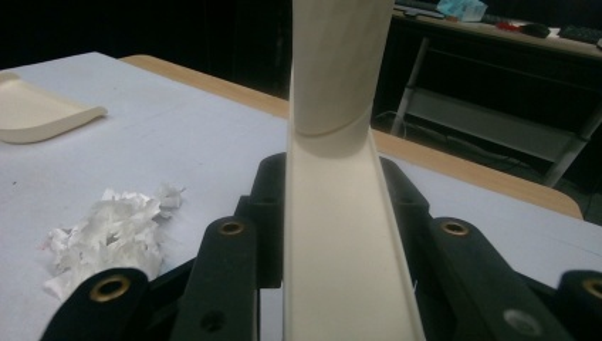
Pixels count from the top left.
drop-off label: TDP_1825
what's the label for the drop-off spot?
the drop-off label is TDP_1825.
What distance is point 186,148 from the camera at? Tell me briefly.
Approximately 0.351 metres.
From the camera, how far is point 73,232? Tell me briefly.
About 0.228 metres from the camera.
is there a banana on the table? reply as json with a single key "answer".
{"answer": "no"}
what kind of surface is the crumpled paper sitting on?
it's sitting on a pale tabletop with a wood-coloured edge.
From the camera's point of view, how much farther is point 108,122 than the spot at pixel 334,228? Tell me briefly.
0.300 metres.
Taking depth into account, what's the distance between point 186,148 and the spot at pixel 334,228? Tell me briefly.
Just about 0.310 metres.
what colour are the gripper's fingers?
the gripper's fingers are black.
